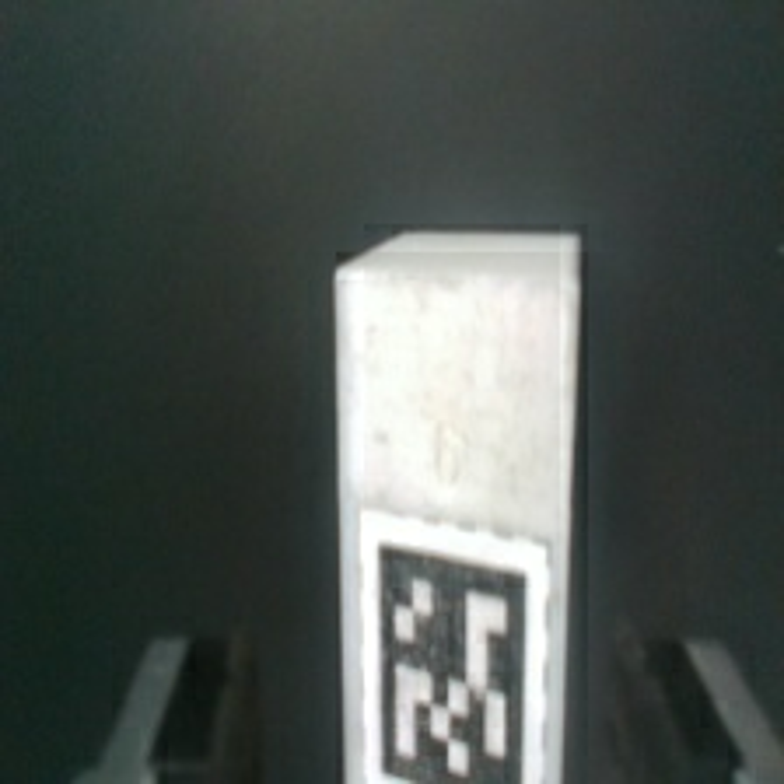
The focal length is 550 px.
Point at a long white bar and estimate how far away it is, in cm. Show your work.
Location: (460, 351)
Edge pixels: (341, 509), (568, 509)
Size in the image = 568 − 341 = 227 px
True size ≈ 3.0 cm
Depth = focal length × true size / size in the image = 550 × 3.0 / 227 = 7.3 cm
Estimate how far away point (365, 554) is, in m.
0.076
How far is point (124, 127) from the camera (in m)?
0.116
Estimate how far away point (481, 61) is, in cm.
9.2
